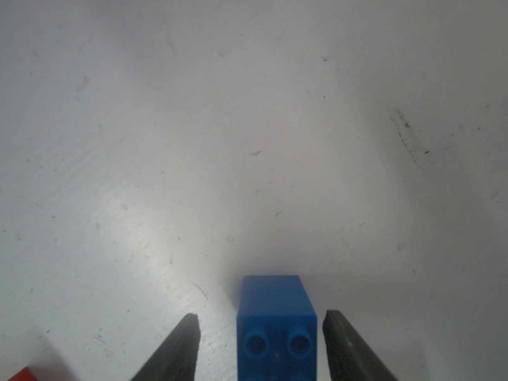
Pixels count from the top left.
Q1. Lateral shift needed to align the end effector with the blue Lego brick at (276, 330)? Use metres. Roughly is fine.
A1. right 0.01

Q2. Quick one: depth of the blue Lego brick at (276, 330)? Use metres. Roughly is fine. Leave out the unit.
A2. 0.08

